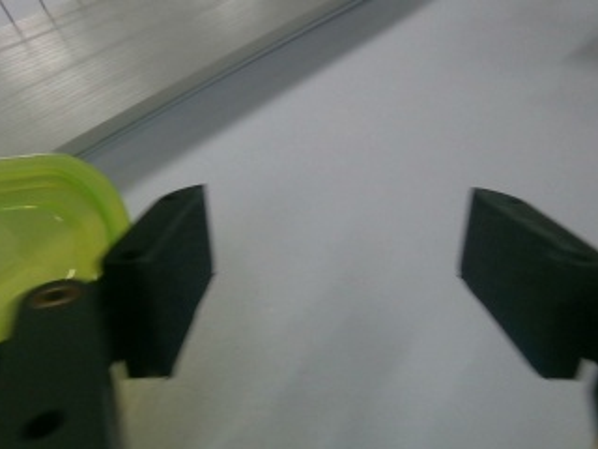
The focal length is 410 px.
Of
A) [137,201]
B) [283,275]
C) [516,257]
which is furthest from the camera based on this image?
[137,201]

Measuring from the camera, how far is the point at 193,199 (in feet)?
0.33

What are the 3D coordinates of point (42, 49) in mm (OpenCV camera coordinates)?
(-175, -119, 280)

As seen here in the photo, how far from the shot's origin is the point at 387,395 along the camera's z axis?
0.501ft

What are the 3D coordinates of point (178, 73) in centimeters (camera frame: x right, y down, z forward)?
(-7.6, -9.4, 25.6)

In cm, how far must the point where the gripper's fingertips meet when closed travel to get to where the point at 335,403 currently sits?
7.7

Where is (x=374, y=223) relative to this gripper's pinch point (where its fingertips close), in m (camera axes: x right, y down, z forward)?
(0.025, -0.003, 0.090)

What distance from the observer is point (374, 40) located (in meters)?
0.30

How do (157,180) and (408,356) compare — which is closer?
(408,356)

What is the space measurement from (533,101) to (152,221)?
258 millimetres

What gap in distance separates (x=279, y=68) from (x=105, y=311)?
0.24m

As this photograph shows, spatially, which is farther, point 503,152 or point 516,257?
point 503,152

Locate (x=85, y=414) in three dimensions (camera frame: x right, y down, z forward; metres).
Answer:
(-0.026, 0.023, 0.050)

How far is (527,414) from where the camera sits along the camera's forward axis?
0.15m

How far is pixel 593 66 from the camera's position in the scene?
0.28 metres

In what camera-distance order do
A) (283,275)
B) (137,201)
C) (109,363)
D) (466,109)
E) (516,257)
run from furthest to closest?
(466,109)
(137,201)
(283,275)
(516,257)
(109,363)

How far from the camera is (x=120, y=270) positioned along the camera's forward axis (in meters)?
0.07

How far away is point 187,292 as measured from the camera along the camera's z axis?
0.09 m

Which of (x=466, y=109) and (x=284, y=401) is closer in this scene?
(x=284, y=401)

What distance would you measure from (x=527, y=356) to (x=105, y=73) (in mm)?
274

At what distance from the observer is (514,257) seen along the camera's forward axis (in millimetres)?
84

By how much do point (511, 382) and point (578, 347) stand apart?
95 mm

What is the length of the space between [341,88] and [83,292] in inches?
8.97

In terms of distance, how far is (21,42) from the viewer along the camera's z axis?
0.940ft

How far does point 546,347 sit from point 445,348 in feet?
0.30

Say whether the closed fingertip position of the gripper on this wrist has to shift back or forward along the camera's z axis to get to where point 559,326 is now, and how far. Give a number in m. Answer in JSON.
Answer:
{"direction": "back", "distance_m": 0.039}

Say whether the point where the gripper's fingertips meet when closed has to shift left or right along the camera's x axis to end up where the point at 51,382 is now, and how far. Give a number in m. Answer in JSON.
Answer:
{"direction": "left", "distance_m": 0.046}
